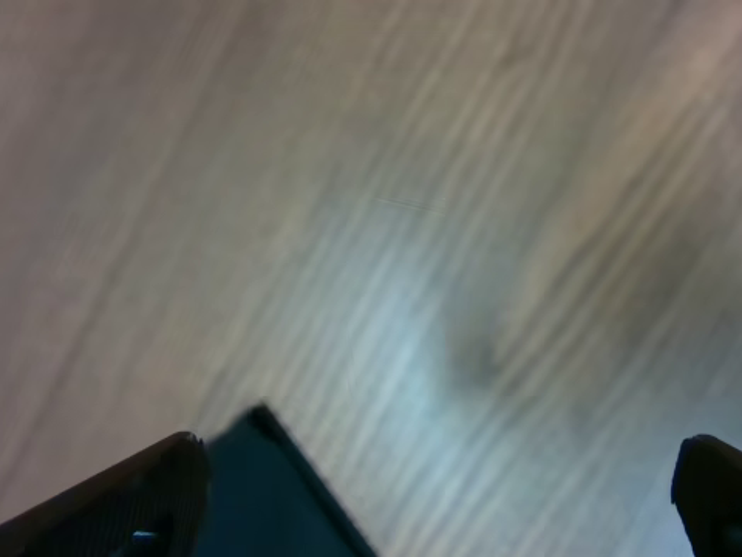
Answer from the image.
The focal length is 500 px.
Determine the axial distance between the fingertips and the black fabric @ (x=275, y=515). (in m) It's 0.114 meters.
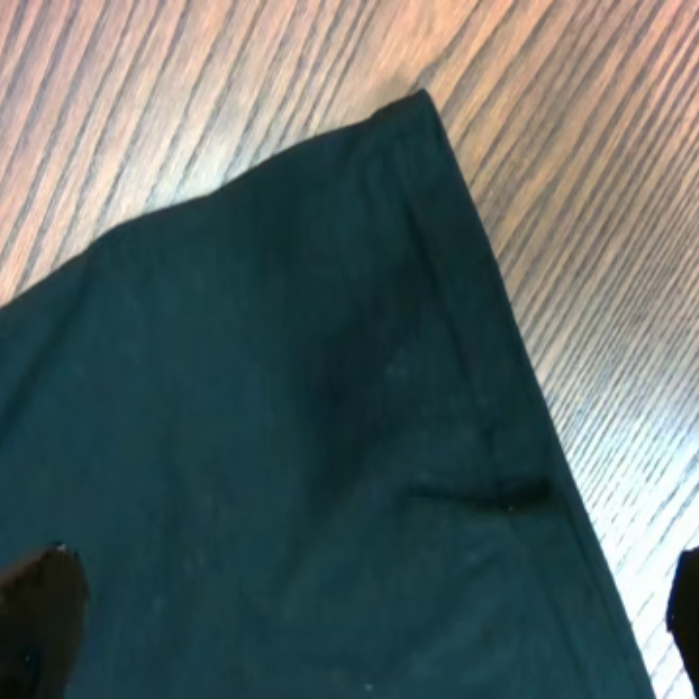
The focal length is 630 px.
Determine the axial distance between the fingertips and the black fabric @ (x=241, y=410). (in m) It's 0.128 meters.
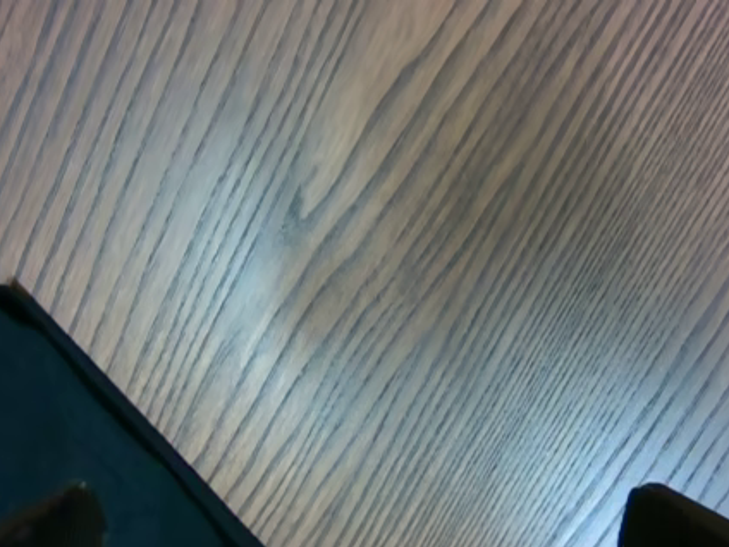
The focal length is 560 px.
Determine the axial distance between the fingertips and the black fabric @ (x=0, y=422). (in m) It's 0.121 meters.
